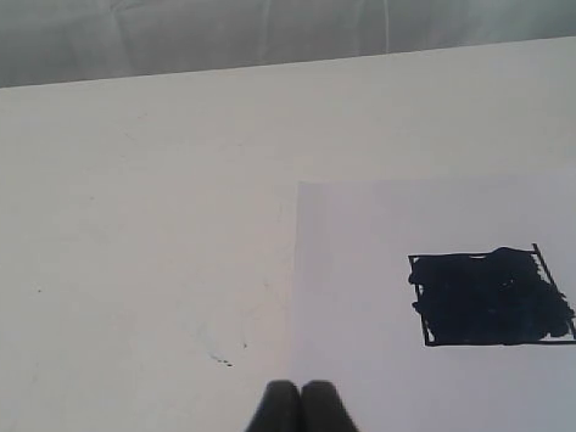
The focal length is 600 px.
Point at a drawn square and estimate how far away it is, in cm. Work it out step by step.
Location: (497, 297)
Endpoints: (417, 297), (562, 294)
Size in pixels = √((562 - 417)² + (297 - 294)²) = 145 px
Real size ≈ 8.4 cm
Depth = focal length · real size / size in pixels = 600 · 8.4 / 145 = 34.8 cm
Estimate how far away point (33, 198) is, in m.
0.495
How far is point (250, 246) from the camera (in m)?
0.420
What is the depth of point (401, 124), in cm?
54.7
